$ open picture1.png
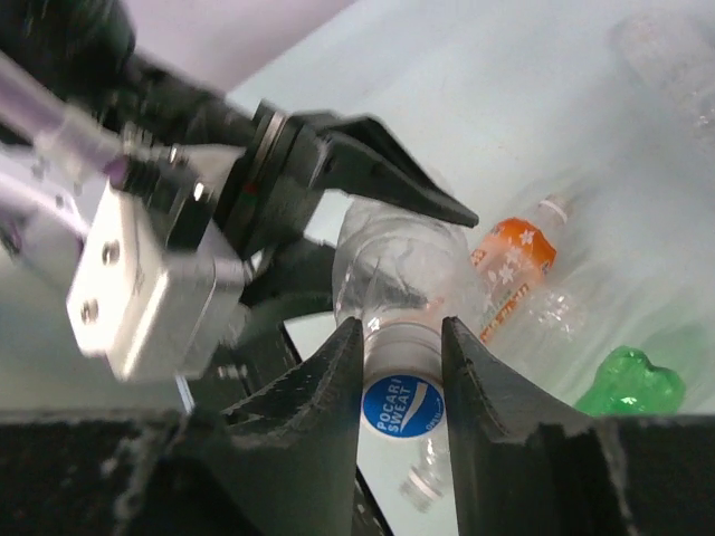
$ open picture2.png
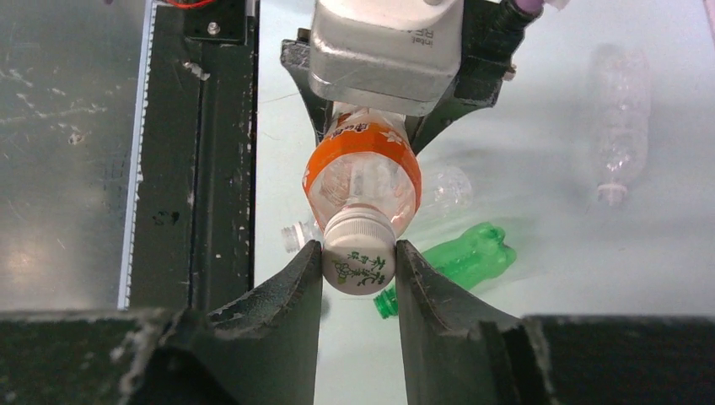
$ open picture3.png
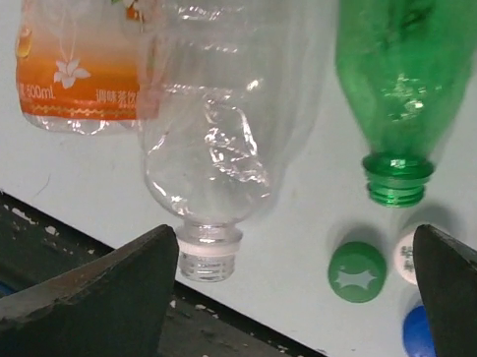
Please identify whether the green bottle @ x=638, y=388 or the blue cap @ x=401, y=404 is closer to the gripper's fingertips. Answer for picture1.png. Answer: The blue cap.
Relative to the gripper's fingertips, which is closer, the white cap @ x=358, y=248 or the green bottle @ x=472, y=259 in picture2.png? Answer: The white cap.
